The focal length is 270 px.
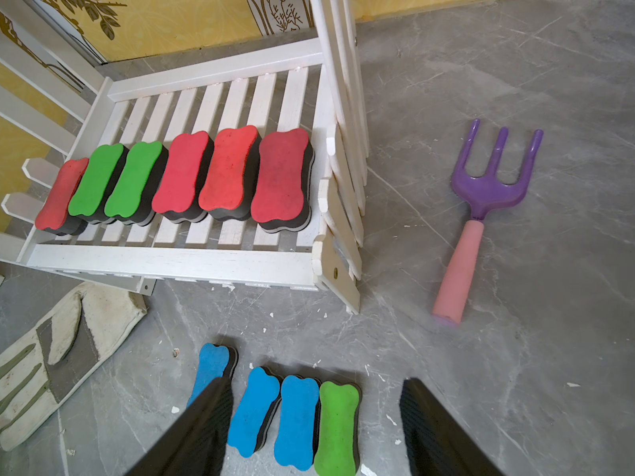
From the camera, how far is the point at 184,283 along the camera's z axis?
360 millimetres

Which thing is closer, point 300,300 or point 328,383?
point 328,383

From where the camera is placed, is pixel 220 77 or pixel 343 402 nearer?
pixel 343 402

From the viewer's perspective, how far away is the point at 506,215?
29.0 cm

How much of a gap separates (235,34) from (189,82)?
1.158 ft

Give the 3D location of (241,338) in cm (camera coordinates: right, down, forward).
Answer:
(-9.0, 11.2, 31.4)

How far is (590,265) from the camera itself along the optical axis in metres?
0.256

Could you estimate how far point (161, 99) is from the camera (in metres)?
0.292

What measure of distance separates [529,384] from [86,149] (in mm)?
484

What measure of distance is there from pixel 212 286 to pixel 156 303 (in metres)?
0.087

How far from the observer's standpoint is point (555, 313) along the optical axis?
0.250 meters

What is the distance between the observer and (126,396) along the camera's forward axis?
32.4 cm

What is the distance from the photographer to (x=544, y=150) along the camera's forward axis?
30.3 centimetres

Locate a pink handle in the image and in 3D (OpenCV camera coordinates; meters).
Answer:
(460, 271), at (0.138, 0.031, 0.263)

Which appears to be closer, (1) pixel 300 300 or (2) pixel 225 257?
(2) pixel 225 257

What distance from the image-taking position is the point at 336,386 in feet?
0.833

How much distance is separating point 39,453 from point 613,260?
0.670m

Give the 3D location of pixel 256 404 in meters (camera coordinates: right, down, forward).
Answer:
(-0.062, 0.156, 0.266)
